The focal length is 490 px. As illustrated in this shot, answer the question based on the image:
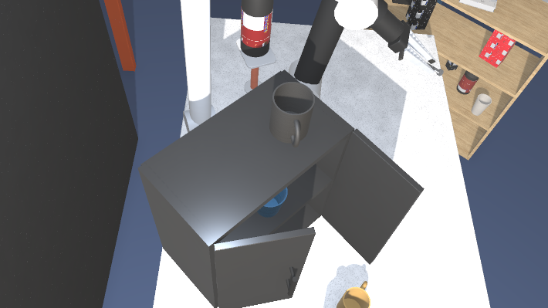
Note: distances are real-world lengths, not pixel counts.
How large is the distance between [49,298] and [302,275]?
776mm

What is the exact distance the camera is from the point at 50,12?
1354 mm

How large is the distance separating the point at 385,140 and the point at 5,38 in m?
1.08

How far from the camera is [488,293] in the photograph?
2193 millimetres

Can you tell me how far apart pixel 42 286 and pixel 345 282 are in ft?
2.84

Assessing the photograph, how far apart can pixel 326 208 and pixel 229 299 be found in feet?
1.20

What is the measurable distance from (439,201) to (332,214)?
35.4cm

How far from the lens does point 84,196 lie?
1.73 meters

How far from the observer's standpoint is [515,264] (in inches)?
89.72

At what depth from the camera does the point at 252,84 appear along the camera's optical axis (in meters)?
1.59

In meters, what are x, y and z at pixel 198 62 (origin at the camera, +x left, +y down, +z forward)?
(0.162, -0.196, 1.057)

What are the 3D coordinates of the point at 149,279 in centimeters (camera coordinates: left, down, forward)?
(53.7, 54.3, 211.6)

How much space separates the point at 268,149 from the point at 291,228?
0.41 m

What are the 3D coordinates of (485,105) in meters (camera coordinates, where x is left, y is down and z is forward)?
(-1.000, -0.230, 2.306)

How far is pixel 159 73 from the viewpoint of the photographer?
2.73 meters

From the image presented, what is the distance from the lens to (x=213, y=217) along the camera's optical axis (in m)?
0.91

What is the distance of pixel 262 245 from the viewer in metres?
0.90

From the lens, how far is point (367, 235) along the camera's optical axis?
1237mm
